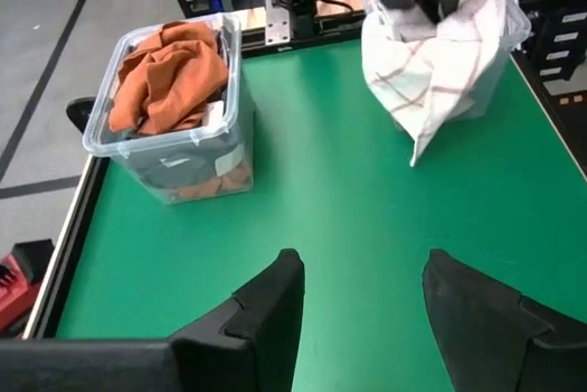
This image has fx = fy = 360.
The arm's lateral step to align the jaws with the white checked cloth at pixel (426, 61) is 11 centimetres right.
The approach depth from the fingertips to the white checked cloth at pixel (426, 61) is about 39 centimetres.
In the gripper's frame, the white checked cloth at pixel (426, 61)'s up/down displacement from the approach line is 7 centimetres up.
